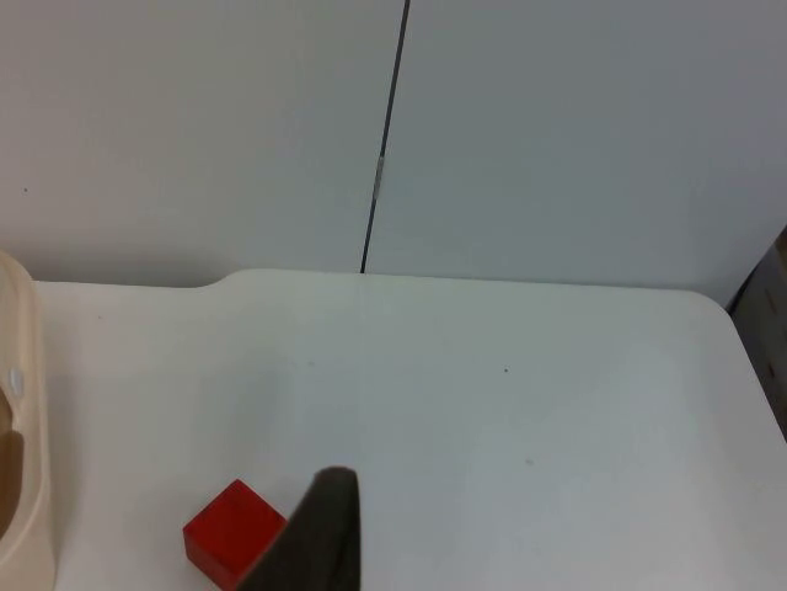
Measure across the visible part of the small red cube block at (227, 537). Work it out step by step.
True size: about 6.0 cm
Edge pixels: (201, 568), (262, 498)
Size in the image = sqrt((262 - 201)^2 + (568 - 498)^2) = 93 px
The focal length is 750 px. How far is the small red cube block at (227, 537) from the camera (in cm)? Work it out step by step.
Depth = focal length * true size / size in the image = 750 * 6.0 / 93 = 48.4 cm
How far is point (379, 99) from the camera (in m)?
0.581
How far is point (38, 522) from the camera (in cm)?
41.0
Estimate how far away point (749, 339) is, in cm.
80.6
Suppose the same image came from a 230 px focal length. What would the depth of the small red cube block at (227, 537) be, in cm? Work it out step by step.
Depth = focal length * true size / size in the image = 230 * 6.0 / 93 = 14.8 cm
